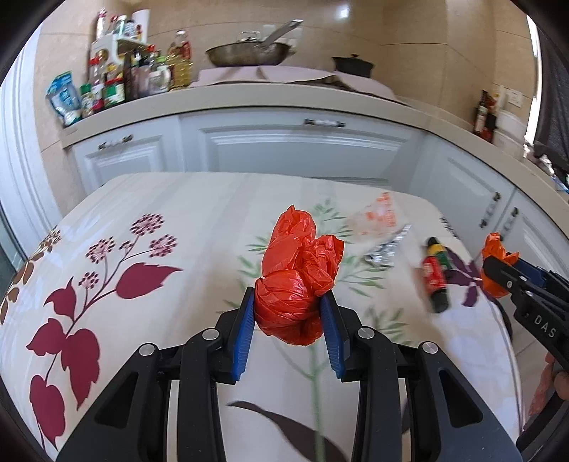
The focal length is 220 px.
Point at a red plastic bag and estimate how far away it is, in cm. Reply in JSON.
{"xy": [299, 267], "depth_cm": 11.1}
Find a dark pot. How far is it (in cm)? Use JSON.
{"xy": [354, 66], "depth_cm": 64.1}
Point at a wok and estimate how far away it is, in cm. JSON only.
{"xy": [235, 55], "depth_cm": 51.6}
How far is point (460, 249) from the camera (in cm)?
27.8
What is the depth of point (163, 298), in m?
0.187
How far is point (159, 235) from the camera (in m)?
0.259
